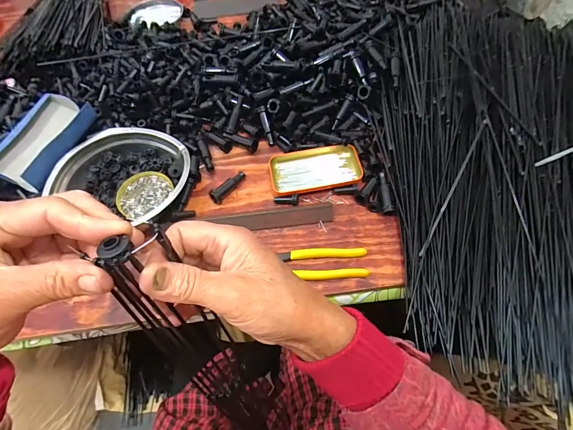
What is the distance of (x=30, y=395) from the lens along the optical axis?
0.886 metres

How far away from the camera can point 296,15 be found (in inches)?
28.36

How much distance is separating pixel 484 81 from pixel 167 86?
535 mm

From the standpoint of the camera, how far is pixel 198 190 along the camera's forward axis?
0.568 metres

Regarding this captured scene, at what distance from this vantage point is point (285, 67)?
603 mm

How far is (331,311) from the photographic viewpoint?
0.239 metres

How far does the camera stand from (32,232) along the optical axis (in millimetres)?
193

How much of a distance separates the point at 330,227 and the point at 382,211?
0.080m

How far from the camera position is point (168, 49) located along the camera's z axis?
27.27 inches

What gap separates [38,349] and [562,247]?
3.665ft

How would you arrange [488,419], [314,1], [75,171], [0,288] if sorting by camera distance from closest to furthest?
[0,288] → [488,419] → [75,171] → [314,1]

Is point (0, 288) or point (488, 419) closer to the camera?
point (0, 288)

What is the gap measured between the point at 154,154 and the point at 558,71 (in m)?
0.666

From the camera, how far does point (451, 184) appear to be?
483 millimetres

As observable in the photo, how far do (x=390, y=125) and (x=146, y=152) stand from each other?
1.341 ft

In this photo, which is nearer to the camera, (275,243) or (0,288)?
(0,288)

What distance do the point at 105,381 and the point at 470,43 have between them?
132.9cm

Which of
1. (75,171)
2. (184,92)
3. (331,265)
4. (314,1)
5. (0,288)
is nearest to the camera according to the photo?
(0,288)

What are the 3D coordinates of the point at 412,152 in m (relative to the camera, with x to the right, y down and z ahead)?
(0.198, -0.098, 0.535)

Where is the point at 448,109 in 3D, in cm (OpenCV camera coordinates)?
(25.7, -16.7, 53.9)

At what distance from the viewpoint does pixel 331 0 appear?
0.801 meters

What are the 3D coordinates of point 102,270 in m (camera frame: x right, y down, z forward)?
(-0.105, 0.031, 0.195)

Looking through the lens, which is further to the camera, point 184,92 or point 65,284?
point 184,92
